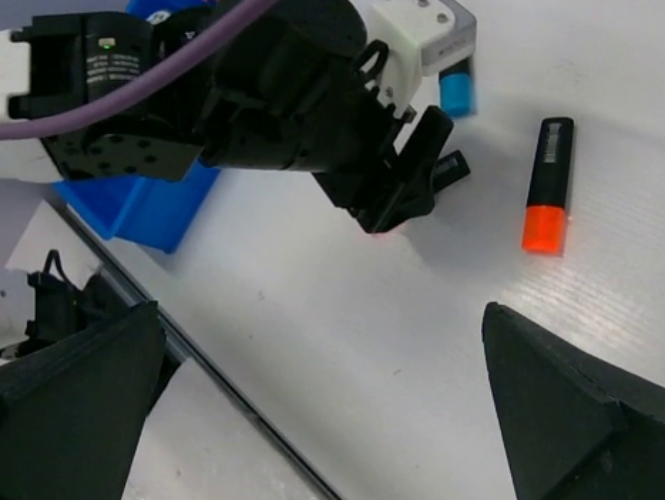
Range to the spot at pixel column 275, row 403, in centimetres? Roughly 50.9 centimetres.
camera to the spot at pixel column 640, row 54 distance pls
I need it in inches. Roughly 15.9 inches.
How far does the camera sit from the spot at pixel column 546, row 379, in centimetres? Roughly 10.2 centimetres.
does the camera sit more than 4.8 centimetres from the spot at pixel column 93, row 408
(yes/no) Yes.
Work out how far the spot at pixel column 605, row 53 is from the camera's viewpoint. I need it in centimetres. Roughly 41.9 centimetres.
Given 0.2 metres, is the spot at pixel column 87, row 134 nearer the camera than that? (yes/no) No.
